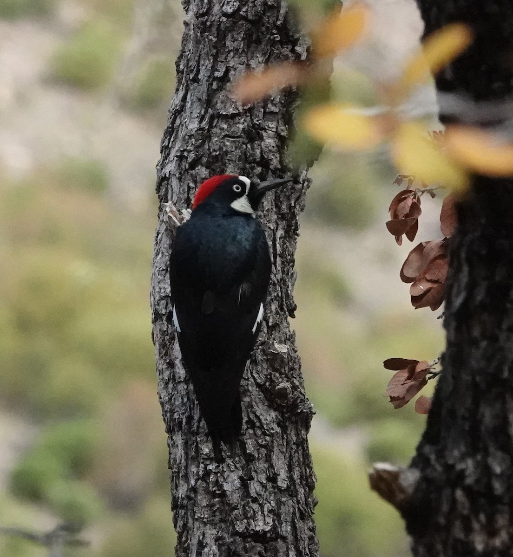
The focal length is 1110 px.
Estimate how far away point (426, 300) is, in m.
0.79
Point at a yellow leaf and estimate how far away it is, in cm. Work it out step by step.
Location: (425, 158)
Opposite edges: (396, 135), (463, 189)
Size in pixels = sqrt((463 - 396)^2 + (189 - 135)^2) = 86 px
Actual size: about 3.6 cm
Depth = focal length * actual size / size in pixels = 1110 * 3.6 / 86 = 46.5 cm
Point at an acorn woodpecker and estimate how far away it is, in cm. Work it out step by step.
Location: (220, 297)
Opposite edges: (216, 459), (227, 174)
Size in pixels = sqrt((227 - 216)^2 + (459 - 174)^2) = 285 px
Actual size: about 21.6 cm
Depth = focal length * actual size / size in pixels = 1110 * 21.6 / 285 = 84.1 cm
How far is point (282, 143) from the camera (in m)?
0.87
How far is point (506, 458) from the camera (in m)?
0.56
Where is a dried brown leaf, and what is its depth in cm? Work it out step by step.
Location: (404, 387)
Opposite edges: (390, 398), (428, 370)
Size in pixels = sqrt((428 - 390)^2 + (398 - 370)^2) = 47 px
Actual size: about 3.4 cm
Depth = focal length * actual size / size in pixels = 1110 * 3.4 / 47 = 80.3 cm
